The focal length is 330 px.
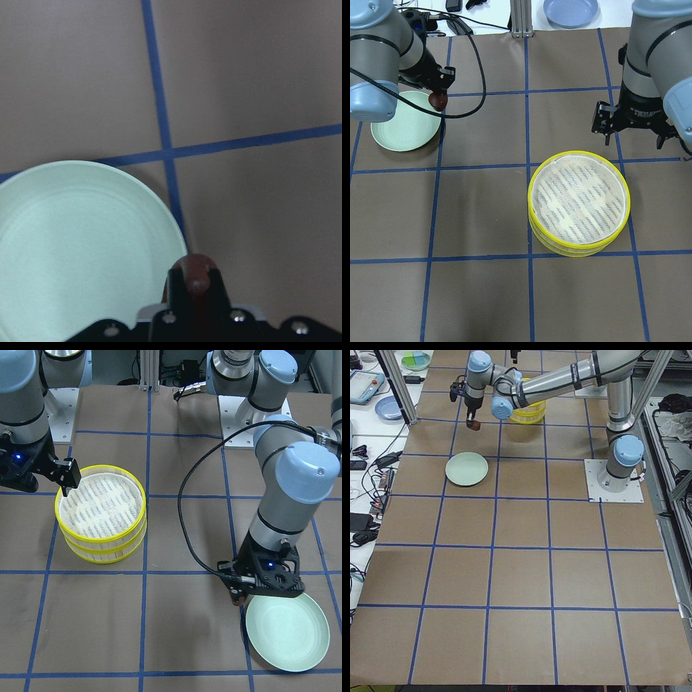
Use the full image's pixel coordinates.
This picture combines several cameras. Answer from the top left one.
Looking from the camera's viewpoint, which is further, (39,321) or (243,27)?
(243,27)

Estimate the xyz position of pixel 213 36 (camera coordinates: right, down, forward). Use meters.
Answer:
(0.042, -0.131, 0.321)

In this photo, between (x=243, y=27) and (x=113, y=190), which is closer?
(x=113, y=190)

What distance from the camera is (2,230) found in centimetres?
29.4

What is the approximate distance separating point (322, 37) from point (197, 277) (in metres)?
0.29

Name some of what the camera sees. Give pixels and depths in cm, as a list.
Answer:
- plate [60, 249]: 29.9 cm
- bun [194, 271]: 14.9 cm

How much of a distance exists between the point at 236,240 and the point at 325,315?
0.11 m

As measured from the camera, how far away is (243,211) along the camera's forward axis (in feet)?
1.02

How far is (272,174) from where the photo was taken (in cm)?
31.5

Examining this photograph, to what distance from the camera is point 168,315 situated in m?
0.11

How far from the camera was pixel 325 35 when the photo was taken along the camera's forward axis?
0.33 meters

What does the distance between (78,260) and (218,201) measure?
0.14 m

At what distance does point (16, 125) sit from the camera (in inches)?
12.17

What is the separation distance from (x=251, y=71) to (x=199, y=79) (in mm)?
51

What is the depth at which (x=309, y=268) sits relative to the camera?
1.024 feet

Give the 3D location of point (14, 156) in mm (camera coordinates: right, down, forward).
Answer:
(-146, -13, 307)

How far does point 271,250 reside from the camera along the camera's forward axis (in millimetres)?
311
